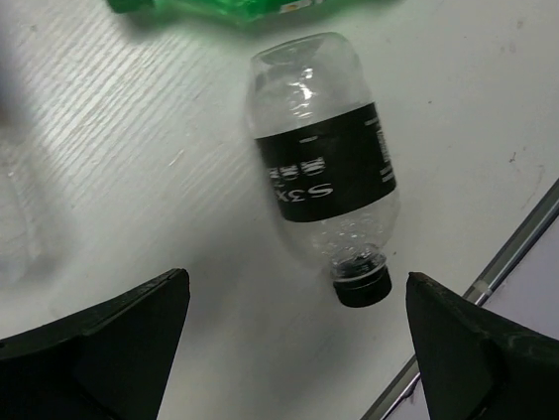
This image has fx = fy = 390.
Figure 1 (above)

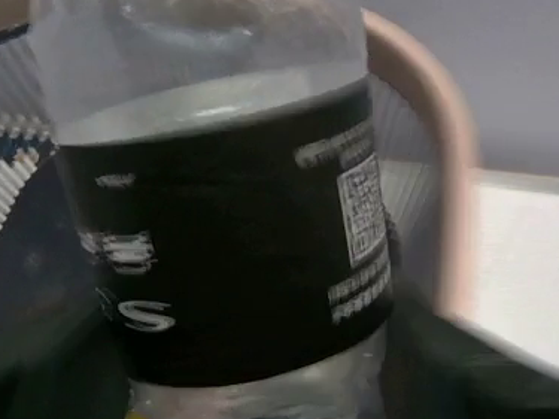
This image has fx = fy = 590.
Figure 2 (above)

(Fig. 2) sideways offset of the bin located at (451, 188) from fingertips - Right by 7 centimeters
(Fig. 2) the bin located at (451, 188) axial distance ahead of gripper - 5 centimeters
